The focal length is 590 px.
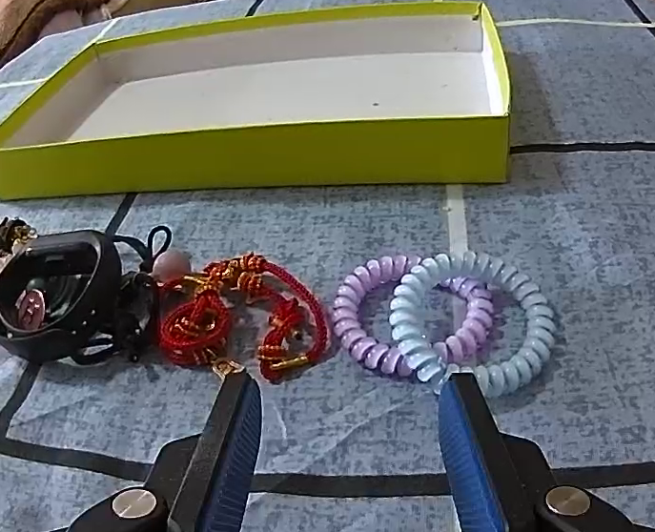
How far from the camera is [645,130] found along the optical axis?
0.254m

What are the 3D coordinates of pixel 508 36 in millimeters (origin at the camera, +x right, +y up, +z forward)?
(120, 151, 355)

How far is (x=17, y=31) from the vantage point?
0.760 m

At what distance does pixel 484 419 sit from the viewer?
0.328ft

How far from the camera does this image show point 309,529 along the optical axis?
14.4cm

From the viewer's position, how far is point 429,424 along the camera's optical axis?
16.4 cm

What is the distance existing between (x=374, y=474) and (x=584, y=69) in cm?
27.1

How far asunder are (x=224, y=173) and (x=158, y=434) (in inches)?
4.99

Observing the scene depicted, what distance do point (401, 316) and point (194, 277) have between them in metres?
0.078

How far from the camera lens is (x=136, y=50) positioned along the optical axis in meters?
0.379

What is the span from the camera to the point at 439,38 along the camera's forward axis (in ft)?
1.118

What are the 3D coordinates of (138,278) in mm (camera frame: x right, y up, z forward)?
(-70, -5, 209)

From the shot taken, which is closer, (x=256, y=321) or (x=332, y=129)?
(x=256, y=321)

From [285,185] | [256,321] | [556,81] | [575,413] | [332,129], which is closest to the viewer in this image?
[575,413]

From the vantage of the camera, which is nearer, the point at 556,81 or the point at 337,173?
the point at 337,173

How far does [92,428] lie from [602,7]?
42.9 cm

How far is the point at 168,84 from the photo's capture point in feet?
1.222
